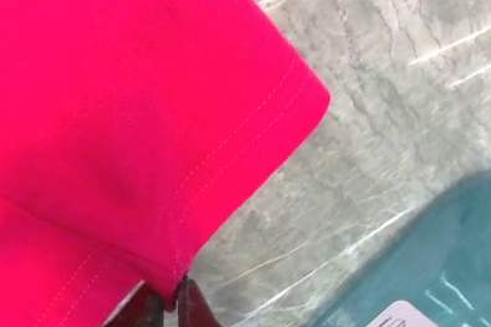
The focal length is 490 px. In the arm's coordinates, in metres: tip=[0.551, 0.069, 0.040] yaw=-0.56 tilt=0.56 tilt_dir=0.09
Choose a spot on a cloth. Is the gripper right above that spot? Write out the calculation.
Cloth: at (25, 117)
Where the gripper would land: (162, 276)
Error right in the picture ≈ -0.031 m
Error up in the picture ≈ 0.054 m
Picture right, in the arm's axes = (cos(yaw), sin(yaw)) = (cos(-0.56), sin(-0.56)) = (0.847, -0.531)
Picture up, in the arm's axes = (-sin(yaw), cos(yaw)) = (0.531, 0.847)
Move = error right × picture right + error up × picture up = -0.031 × (0.847, -0.531) + 0.054 × (0.531, 0.847) = (0.002, 0.062) m
Target = tip + move = (0.551, 0.069) + (0.002, 0.062) = (0.553, 0.131) m
Distance to move = √(0.002² + 0.062²) = 0.062 m
Lined up (within 0.02 m)? 0.062 ≥ 0.02, so no
